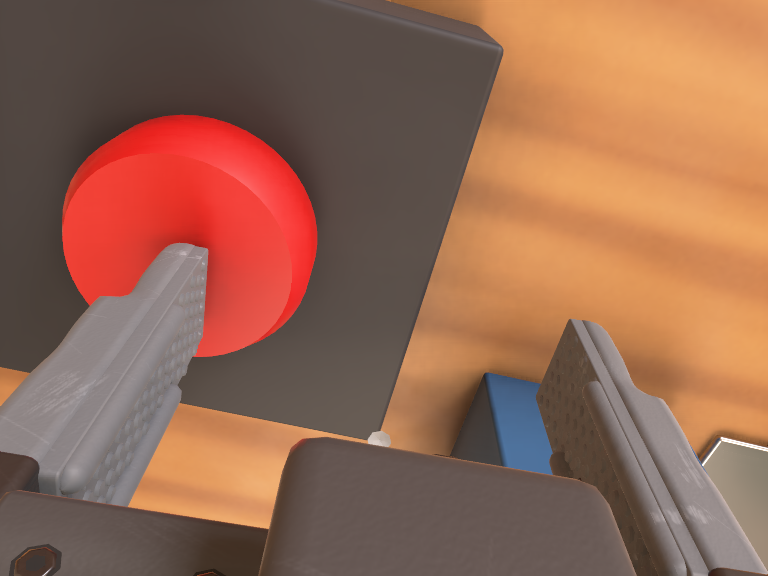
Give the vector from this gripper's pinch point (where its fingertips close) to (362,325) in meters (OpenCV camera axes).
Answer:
(-0.007, 0.002, 0.031)

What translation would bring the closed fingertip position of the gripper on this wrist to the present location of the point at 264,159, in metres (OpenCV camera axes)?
(-0.031, -0.044, -0.006)

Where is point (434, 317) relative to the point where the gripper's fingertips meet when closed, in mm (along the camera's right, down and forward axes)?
(22, 2, 88)

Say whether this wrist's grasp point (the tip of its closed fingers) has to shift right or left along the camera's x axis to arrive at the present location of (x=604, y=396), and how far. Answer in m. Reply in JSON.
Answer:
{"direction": "right", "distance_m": 0.048}

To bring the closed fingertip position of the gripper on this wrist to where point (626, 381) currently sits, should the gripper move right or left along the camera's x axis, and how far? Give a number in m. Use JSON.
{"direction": "right", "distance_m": 0.055}

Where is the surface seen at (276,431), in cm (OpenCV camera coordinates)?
(-5.1, 6.9, 27.9)

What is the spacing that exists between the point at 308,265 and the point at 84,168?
6.1 cm

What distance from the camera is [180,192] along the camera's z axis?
0.145 m

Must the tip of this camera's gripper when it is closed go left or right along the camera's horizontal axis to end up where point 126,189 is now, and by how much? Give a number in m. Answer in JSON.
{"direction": "left", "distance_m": 0.063}

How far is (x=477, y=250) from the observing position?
0.230 m

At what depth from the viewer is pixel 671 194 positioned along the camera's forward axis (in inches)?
8.54

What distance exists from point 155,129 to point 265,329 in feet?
0.194

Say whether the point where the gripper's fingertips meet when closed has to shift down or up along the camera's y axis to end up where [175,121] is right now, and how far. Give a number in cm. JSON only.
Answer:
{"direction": "up", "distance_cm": 5.3}

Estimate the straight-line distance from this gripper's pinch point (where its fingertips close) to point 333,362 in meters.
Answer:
0.044

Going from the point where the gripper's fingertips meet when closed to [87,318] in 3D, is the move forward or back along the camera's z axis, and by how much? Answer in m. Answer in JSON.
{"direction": "back", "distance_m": 0.046}

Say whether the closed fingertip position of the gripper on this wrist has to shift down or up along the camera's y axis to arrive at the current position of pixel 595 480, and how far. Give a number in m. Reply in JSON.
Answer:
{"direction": "down", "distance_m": 0.030}

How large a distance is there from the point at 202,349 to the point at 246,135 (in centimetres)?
6.2

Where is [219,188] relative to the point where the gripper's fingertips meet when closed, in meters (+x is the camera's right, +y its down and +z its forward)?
(-0.040, -0.035, -0.014)

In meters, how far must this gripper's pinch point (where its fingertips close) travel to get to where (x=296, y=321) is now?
0.042

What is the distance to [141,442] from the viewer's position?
0.388ft
